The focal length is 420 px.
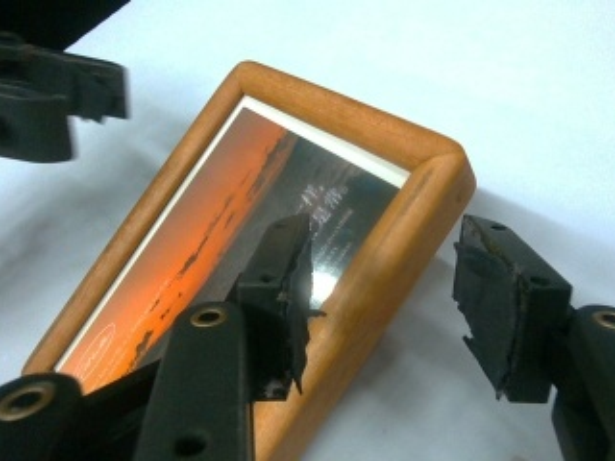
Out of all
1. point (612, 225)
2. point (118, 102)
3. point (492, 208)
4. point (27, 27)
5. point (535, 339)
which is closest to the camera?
point (535, 339)

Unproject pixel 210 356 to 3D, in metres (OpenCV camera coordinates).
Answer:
(-0.014, 0.018, 0.062)

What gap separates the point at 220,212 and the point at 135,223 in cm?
4.4

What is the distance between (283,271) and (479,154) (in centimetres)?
14.3

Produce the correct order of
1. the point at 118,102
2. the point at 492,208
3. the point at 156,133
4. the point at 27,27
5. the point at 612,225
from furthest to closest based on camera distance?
the point at 27,27
the point at 156,133
the point at 118,102
the point at 492,208
the point at 612,225

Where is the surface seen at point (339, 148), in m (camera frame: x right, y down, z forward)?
(0.011, -0.028, 0.145)

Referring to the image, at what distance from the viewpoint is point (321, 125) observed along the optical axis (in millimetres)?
150

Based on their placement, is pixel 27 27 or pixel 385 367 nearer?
pixel 385 367

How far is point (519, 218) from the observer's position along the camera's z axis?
0.533ft

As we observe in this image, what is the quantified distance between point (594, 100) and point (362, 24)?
0.16 meters

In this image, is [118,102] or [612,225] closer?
[612,225]

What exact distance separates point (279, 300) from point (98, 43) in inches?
17.86

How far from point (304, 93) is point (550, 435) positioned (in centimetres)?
14.1

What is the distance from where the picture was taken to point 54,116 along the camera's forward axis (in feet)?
0.48

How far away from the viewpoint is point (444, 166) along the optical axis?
0.12 metres

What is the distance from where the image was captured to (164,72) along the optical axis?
1.132ft

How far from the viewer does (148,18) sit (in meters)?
0.42

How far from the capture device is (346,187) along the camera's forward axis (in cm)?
13.7

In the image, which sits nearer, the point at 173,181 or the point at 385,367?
the point at 385,367

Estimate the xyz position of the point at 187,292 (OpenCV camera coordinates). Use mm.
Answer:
(-44, 23, 159)

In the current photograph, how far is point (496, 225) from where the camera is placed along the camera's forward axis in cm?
9.5

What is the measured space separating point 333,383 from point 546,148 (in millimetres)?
136

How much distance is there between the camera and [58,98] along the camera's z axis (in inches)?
5.75
